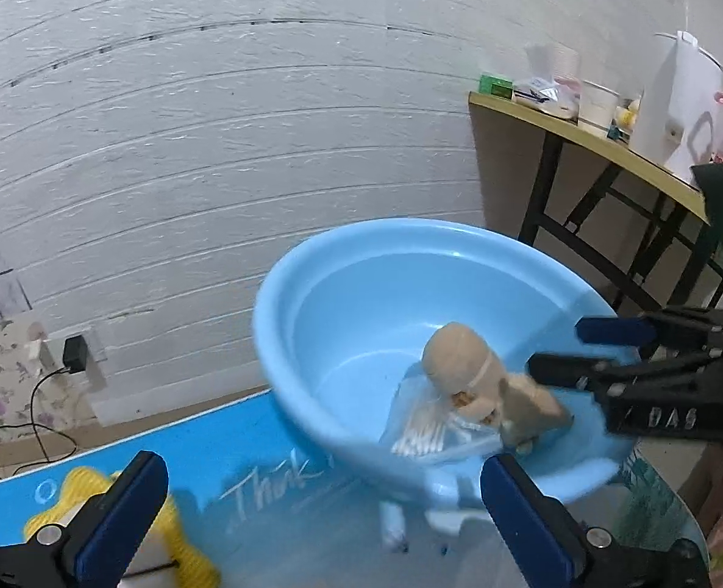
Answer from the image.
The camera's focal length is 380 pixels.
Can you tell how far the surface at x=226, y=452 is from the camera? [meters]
0.23 meters
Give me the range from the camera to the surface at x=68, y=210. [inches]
18 inches
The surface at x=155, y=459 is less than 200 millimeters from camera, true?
yes
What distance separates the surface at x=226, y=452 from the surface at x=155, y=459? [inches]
6 inches
